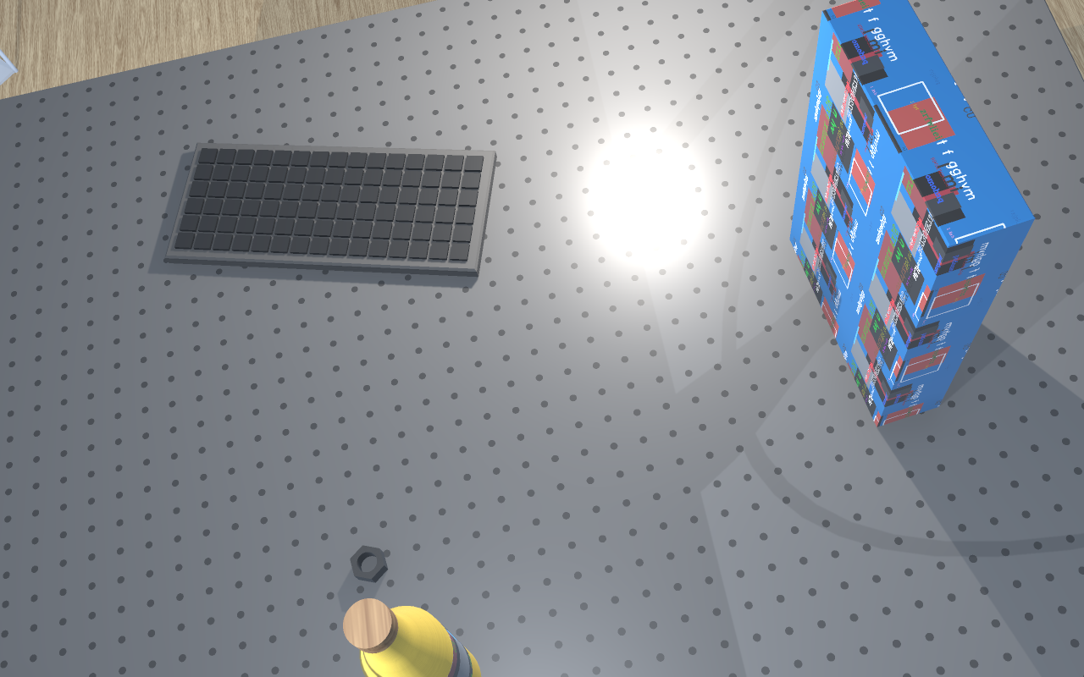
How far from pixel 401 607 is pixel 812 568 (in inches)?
12.98

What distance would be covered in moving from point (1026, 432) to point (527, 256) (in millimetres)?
449

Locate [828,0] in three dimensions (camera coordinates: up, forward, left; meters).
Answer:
(0.332, 1.134, -0.282)

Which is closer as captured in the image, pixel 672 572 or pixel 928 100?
pixel 928 100

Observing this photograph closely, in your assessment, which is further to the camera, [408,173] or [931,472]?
[408,173]

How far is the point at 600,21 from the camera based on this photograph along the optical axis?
45.56 inches

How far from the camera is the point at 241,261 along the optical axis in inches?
42.35

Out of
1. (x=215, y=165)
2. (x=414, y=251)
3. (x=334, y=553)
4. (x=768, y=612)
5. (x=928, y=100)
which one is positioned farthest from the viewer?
(x=215, y=165)

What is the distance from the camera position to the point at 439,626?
0.780 m

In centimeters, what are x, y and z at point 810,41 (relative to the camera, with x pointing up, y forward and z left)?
(28.7, 111.5, -26.0)

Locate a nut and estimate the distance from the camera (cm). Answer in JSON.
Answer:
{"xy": [360, 558], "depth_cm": 94.4}

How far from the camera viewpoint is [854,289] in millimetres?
885

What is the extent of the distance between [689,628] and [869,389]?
23.9 centimetres

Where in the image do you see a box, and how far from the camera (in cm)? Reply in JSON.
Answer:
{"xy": [899, 207], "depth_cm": 73.1}

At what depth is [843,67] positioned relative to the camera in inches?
29.57

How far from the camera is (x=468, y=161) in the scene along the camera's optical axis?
1.085 metres

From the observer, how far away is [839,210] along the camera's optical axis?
33.70 inches

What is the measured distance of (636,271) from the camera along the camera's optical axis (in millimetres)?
1033

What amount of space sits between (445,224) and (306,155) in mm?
164
